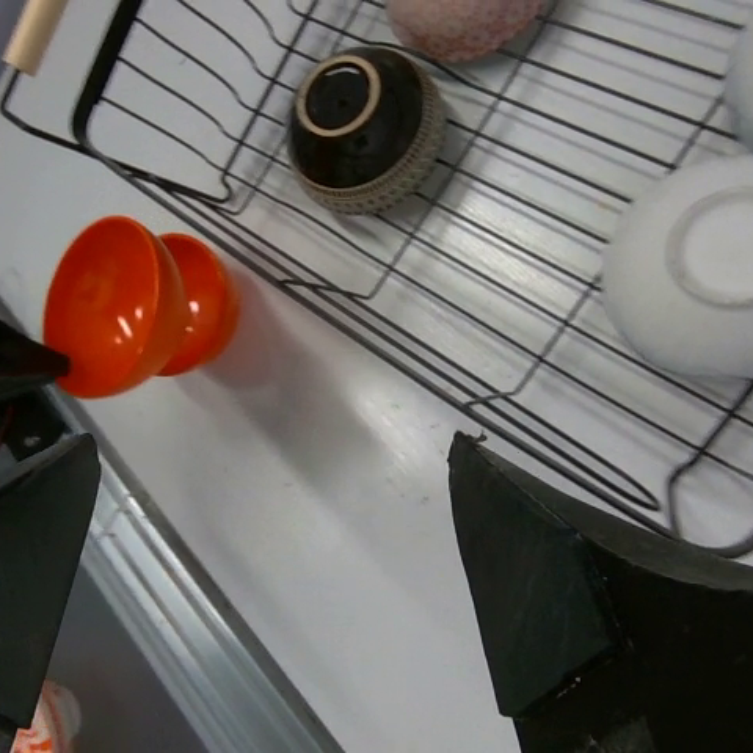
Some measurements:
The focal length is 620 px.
Should the hand be moved left or right to match up with the white bowl @ (694, 254)?
right

Teleop check — nudging the hand 10 centimeters forward, would it still be short of the rack @ (471, 286)?
yes

how far is the rack @ (471, 286) off the gripper centerline, left or right? Roughly is fine.
12 centimeters to the right

Give the along-axis distance from the fingertip plane to the dark patterned bowl @ (366, 132). Roughly is fine.
27 centimeters

teleop check: sideways distance from claw to the dark patterned bowl @ (366, 132)? Roughly is fine.
5 centimeters to the right

how far do I still have to push forward to be even with the white bowl @ (694, 254)
Roughly is fine.
14 centimeters

remaining TCP advance to the orange bowl @ (115, 312)? Roughly is fine.
21 centimeters

